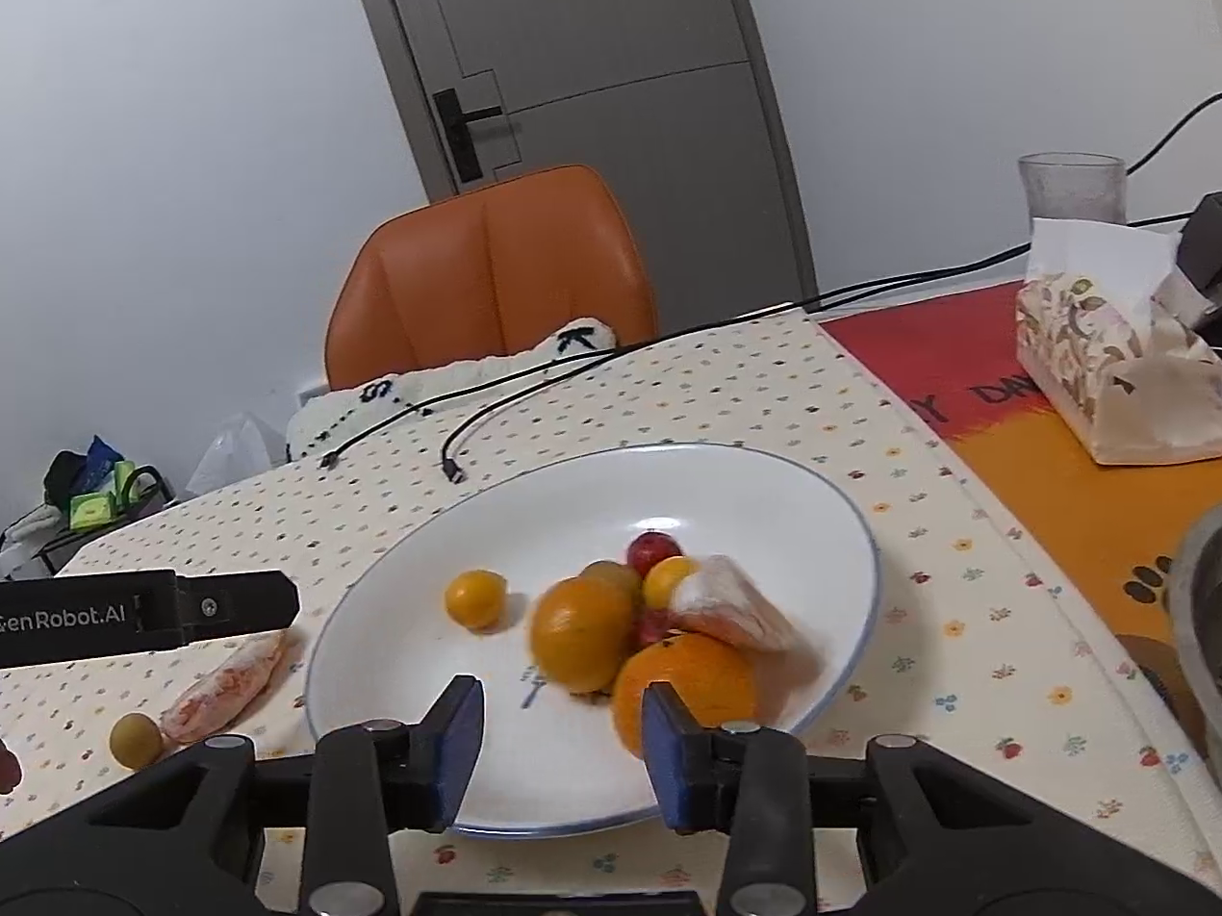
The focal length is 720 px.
Query: Can you estimate how wide the round fruit seen at 584,619 actually is? Use cm. Reply in plain English.
Result: 3.4 centimeters, roughly.
Query: distance from the round fruit seen at 584,619 to the white plate seen at 551,771? Use cm. Reply in plain English.
Result: Somewhere around 5.1 centimeters.
Query: Depth reading at the round fruit seen at 584,619? Use cm. Reply in plain English.
Result: 23.4 centimeters.
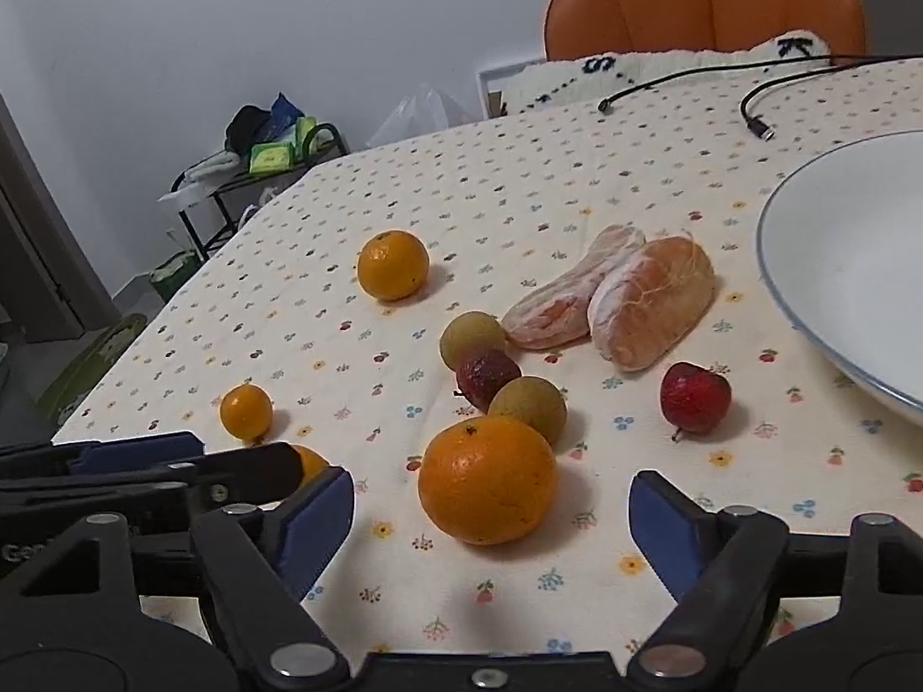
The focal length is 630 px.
Query: Can you estimate how wide the small orange fruit seen at 488,473 actually is? Use cm. Reply in plain English.
Result: 4.3 centimeters, roughly.
Query: distance from the dark red fruit seen at 483,375 to the small orange fruit seen at 488,473? Use cm. Reply in plain English.
Result: Somewhere around 6.1 centimeters.
Query: Depth reading at the dark red fruit seen at 483,375? Use cm. Reply in plain English.
Result: 23.9 centimeters.
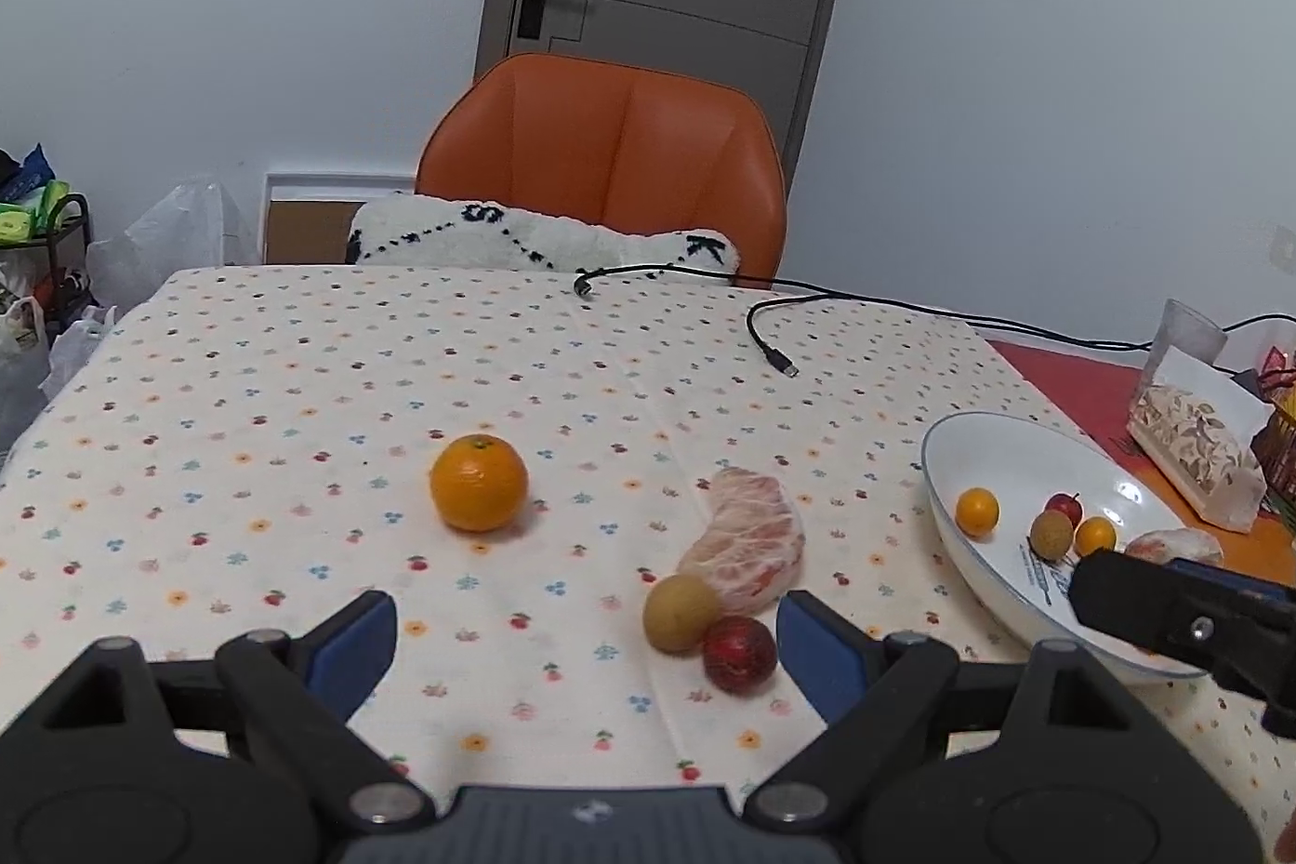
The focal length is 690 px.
Query: Can you estimate how wide the round orange seen at 476,480 actually is? Use cm. Reply in plain English.
Result: 3.8 centimeters, roughly.
Query: distance from the dark red fruit seen at 739,657 to the round orange seen at 476,480? Use cm. Reply in plain English.
Result: Somewhere around 11.7 centimeters.
Query: Depth reading at the peeled pomelo segment seen at 749,551? Use cm. Reply in plain English.
Result: 26.3 centimeters.
